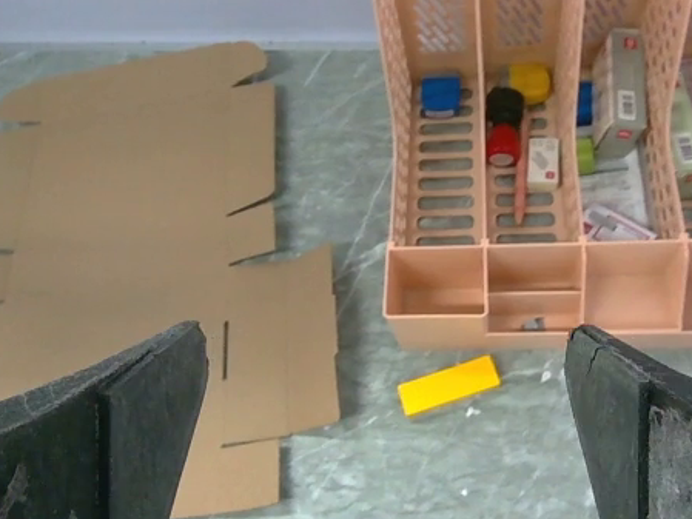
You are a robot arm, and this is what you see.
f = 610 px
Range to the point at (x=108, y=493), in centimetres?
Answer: The depth is 10.6 cm.
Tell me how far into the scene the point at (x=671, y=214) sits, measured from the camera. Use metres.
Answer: Maybe 0.491 m.
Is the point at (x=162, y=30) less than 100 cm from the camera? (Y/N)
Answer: Y
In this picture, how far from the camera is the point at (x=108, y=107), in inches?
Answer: Around 31.3 in.
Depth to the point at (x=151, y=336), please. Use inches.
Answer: 25.0 in or so.
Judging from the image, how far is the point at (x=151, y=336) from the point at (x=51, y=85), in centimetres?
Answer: About 41.2 cm.
